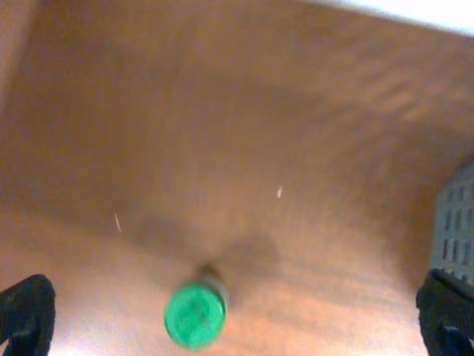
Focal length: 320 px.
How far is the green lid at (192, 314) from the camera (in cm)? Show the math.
True size ≈ 6.3 cm
Edges: (169, 301), (219, 330)
Size in pixels = √((219 − 169)² + (330 − 301)²) = 58 px
Distance = focal length × true size / size in pixels = 320 × 6.3 / 58 = 34.8 cm
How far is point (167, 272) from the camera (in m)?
0.435
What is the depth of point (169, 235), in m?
0.441
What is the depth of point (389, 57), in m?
0.472
